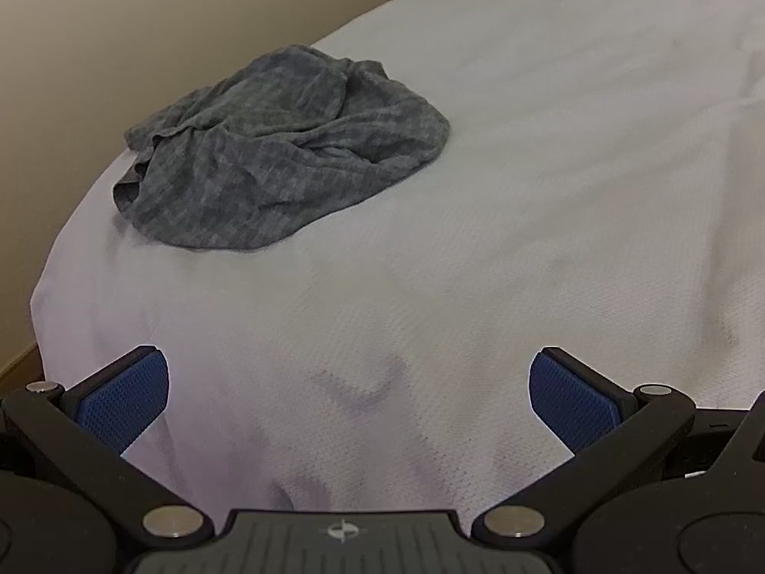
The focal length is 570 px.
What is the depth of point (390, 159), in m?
0.44
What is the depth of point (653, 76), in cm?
47.6
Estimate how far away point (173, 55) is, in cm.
157.2
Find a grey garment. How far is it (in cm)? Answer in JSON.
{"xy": [275, 148], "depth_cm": 41.9}
